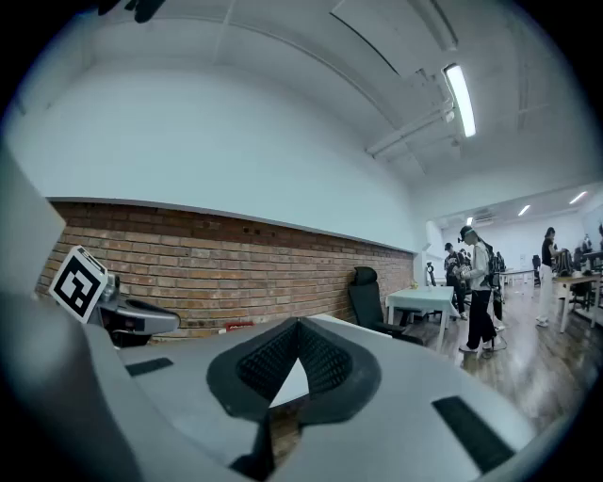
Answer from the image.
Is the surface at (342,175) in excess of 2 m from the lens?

no

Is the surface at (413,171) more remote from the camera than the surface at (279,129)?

yes

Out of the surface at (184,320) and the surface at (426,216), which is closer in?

It looks like the surface at (184,320) is nearer.

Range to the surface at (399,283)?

Close to 1.97 m.

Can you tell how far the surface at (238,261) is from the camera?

The surface at (238,261) sits about 0.82 m away.

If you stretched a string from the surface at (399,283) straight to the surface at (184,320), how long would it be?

Around 2.61 m.

